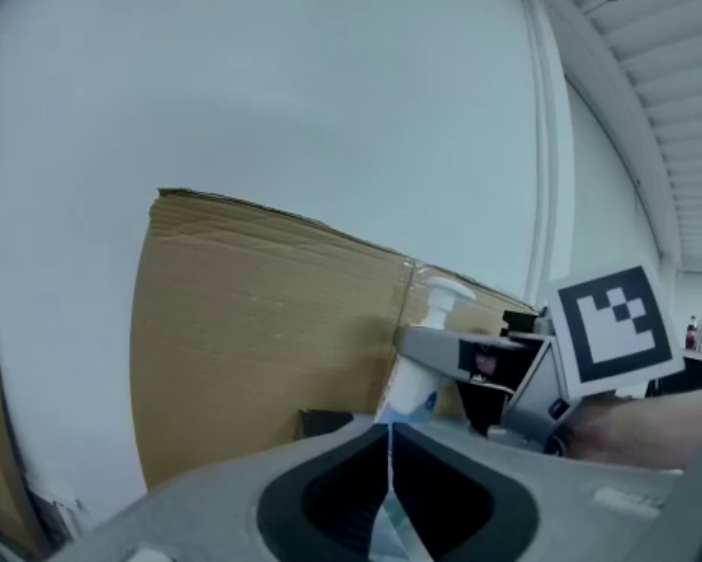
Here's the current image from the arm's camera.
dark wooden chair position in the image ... not in view
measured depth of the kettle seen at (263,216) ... not in frame
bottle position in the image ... (409,379)
